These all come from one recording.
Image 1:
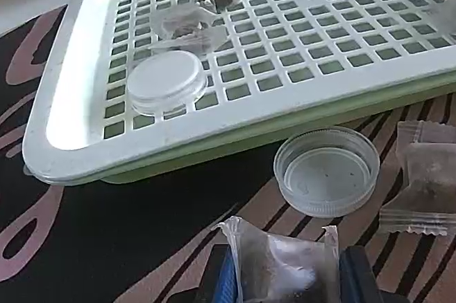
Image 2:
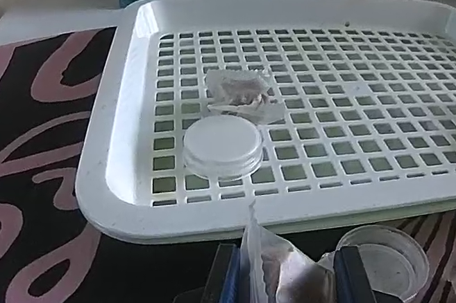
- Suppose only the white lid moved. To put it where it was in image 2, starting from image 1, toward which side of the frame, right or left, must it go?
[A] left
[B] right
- A
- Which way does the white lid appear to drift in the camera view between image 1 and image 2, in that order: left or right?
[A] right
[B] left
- B
